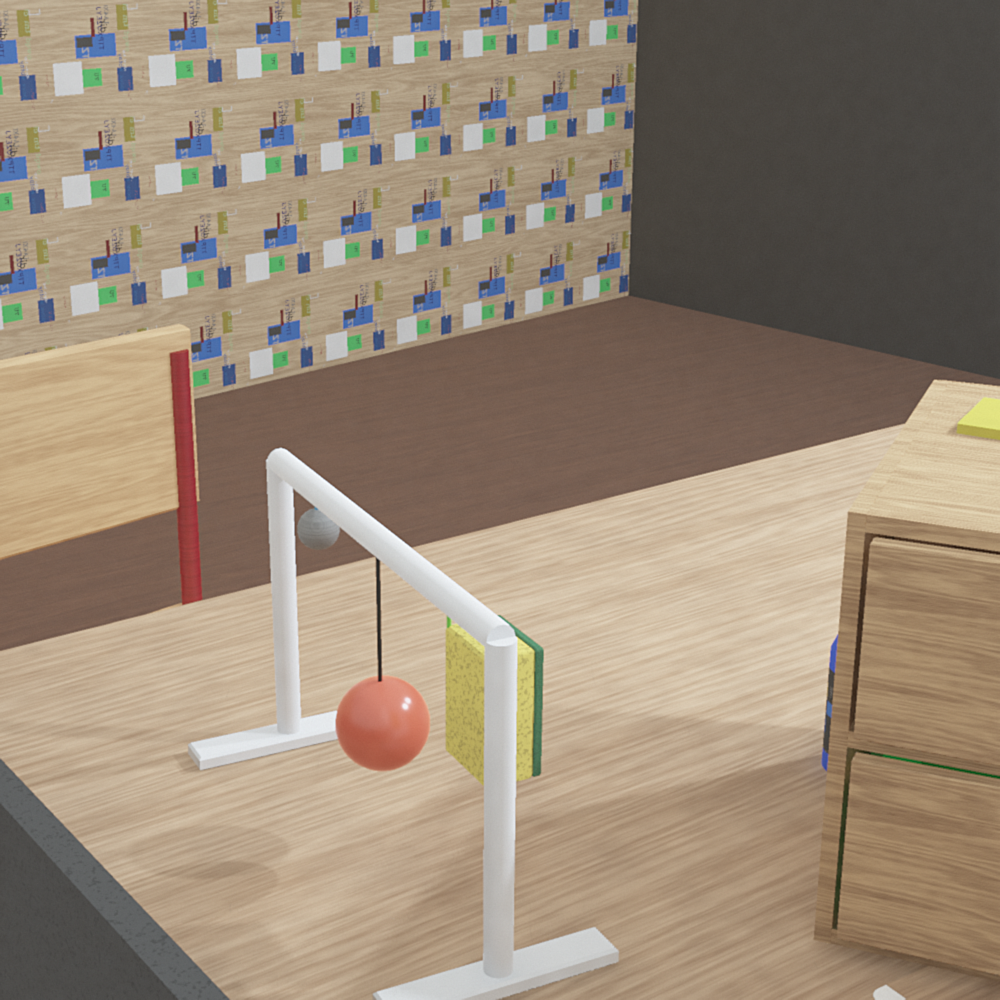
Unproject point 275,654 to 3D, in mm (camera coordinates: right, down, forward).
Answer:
(-177, 122, 1387)

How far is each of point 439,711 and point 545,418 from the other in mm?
3336

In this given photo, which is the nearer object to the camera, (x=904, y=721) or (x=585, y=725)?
(x=904, y=721)

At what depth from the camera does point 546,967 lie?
3.651 ft

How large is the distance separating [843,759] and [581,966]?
0.699 feet

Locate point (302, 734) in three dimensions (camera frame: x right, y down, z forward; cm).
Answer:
(-15.8, 18.8, 140.8)

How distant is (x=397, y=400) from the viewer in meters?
4.930

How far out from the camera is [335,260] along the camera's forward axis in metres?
5.169

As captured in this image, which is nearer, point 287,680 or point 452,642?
point 452,642

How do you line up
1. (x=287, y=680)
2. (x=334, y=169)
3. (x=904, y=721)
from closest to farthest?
(x=904, y=721) → (x=287, y=680) → (x=334, y=169)

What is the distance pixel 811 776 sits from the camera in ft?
4.506

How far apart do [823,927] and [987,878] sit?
0.401 ft

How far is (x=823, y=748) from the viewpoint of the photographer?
138.4 cm

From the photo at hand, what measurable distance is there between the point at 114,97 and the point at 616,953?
3.783 m

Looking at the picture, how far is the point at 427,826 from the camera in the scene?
1298 mm

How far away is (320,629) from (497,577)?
20.9 cm

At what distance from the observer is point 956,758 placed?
1084 mm

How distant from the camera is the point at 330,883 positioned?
122.4cm

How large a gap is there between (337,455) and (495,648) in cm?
347.5

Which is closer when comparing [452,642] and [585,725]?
[452,642]

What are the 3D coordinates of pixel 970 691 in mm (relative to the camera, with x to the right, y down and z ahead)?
(282, 115, 1054)

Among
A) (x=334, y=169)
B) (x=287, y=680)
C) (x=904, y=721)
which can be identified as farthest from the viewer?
(x=334, y=169)

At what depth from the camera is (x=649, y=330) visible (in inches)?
224.03
